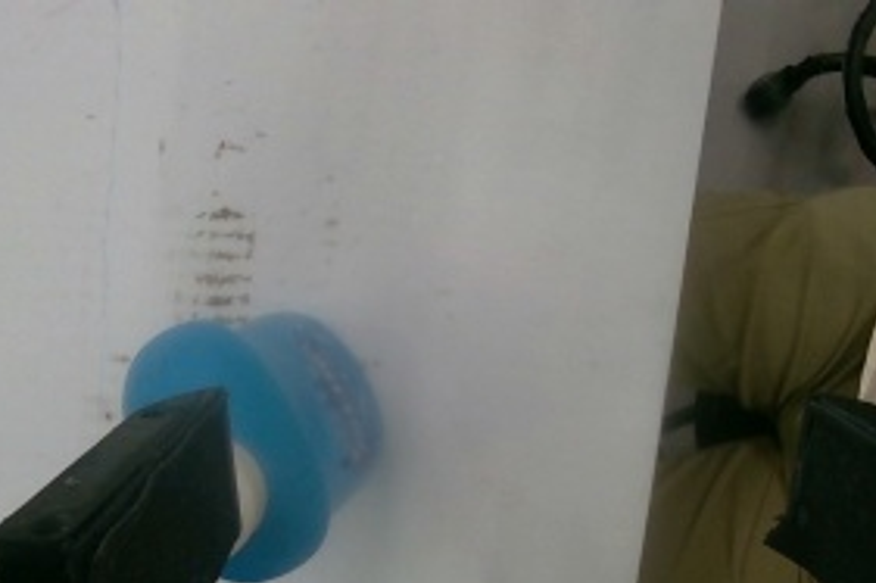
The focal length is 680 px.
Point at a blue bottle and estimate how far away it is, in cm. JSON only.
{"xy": [307, 425], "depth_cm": 21.2}
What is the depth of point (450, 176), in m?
0.348
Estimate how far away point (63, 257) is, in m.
0.353
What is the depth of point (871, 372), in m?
0.433
